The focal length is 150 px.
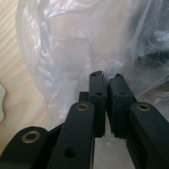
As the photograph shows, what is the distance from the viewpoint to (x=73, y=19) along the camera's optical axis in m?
0.119

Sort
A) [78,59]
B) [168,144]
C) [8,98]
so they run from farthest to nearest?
[8,98]
[78,59]
[168,144]

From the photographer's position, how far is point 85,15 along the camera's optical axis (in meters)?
0.116

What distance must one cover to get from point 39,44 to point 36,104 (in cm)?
4.9

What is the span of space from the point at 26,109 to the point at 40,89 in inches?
0.87

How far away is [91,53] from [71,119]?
0.192 ft

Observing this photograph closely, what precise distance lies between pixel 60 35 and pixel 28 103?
62mm

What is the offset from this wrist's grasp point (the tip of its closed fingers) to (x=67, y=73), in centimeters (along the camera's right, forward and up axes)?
(-2.9, 0.2, 1.6)

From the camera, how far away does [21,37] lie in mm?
137

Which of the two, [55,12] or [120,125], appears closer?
[120,125]

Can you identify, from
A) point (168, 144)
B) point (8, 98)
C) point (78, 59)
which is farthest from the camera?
point (8, 98)

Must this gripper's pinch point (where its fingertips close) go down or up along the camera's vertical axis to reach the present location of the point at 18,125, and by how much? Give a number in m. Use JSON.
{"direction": "down", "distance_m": 0.027}

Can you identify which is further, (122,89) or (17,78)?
(17,78)

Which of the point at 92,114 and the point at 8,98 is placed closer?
the point at 92,114

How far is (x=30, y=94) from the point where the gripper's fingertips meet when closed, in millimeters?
65

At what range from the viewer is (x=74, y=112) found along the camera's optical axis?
2.78 inches

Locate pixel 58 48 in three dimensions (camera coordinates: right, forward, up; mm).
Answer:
(-20, 120, 27)

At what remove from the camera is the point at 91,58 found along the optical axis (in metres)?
0.110

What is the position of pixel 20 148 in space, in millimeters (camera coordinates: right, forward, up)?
(-23, 55, -23)

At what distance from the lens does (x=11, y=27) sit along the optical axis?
147 mm

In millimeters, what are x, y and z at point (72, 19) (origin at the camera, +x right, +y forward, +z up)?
(-9, 119, 51)

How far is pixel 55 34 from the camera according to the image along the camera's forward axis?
0.400ft

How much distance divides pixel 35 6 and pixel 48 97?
0.259 feet

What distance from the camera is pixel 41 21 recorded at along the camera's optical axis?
4.99 inches

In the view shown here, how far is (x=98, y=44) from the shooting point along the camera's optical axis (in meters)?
0.109

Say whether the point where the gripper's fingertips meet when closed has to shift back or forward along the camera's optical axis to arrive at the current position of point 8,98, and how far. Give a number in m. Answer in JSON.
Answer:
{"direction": "forward", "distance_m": 0.023}

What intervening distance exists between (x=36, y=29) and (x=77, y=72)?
51 millimetres
